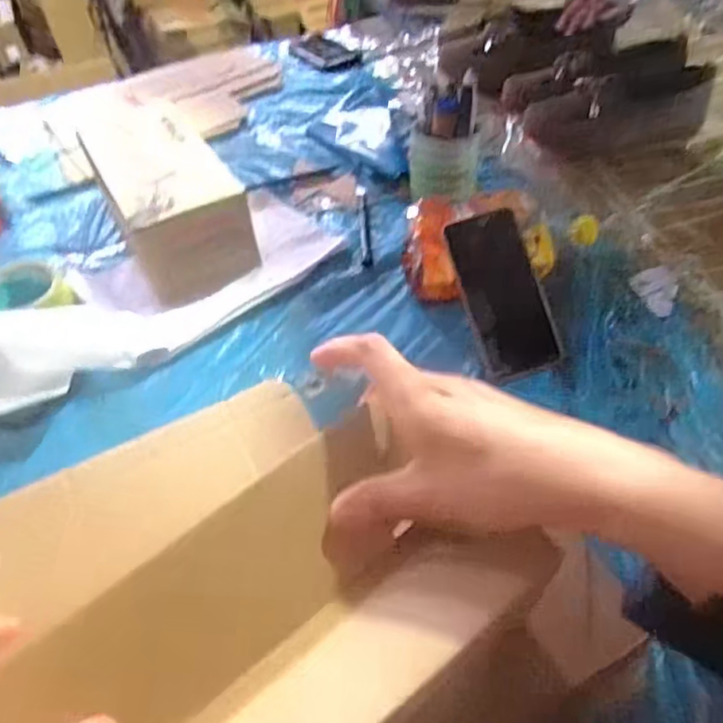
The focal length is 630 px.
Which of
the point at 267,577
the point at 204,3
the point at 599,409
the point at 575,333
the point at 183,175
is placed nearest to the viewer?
the point at 267,577

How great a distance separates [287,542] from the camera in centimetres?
31.9

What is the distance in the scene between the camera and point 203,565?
31.2cm

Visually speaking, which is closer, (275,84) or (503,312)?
(503,312)

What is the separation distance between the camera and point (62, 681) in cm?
28.0

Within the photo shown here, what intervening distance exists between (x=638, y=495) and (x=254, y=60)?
1229 millimetres

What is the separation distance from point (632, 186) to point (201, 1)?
6.954 ft

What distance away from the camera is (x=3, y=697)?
0.267 metres

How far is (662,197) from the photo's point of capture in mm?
752

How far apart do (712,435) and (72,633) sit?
49.9 centimetres

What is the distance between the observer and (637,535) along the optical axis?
24.7 cm

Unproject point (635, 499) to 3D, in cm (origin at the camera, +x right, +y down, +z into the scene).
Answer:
(10.7, 5.4, 24.6)

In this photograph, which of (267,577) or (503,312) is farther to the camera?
(503,312)

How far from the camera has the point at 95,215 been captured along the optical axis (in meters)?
0.846

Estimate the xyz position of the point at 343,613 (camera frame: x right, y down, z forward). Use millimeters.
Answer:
(-9, 122, 305)

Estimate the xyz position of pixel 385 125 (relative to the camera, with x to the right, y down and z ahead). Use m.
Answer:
(0.037, -0.363, 0.975)

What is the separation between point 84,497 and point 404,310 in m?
0.363

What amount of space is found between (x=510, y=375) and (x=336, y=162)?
45.5 cm

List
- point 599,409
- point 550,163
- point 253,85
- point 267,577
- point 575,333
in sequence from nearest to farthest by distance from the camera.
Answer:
point 267,577 → point 599,409 → point 575,333 → point 550,163 → point 253,85

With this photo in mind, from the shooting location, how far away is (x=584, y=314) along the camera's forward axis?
64.2 cm

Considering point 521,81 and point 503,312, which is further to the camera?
point 521,81

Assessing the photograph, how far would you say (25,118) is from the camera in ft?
3.771

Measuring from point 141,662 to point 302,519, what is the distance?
0.099 m
